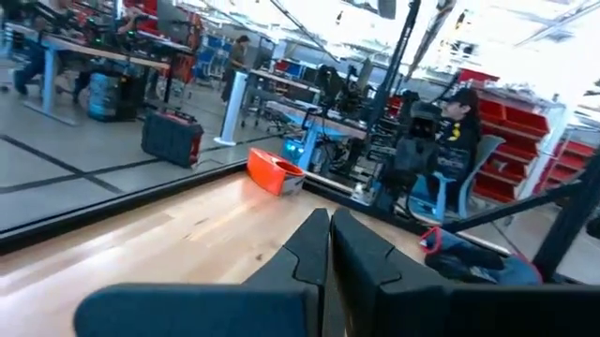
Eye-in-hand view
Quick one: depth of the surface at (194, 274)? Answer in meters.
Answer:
The camera sees the surface at (194, 274) at a depth of 0.37m.
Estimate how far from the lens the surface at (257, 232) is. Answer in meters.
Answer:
In camera coordinates, the surface at (257, 232) has a depth of 0.51m.
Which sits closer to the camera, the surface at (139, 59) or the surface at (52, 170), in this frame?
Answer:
Between the surface at (139, 59) and the surface at (52, 170), the one more in the foreground is the surface at (52, 170).
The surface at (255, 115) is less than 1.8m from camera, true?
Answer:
no
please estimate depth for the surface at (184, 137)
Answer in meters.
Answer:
The image puts the surface at (184, 137) at a depth of 2.93m.
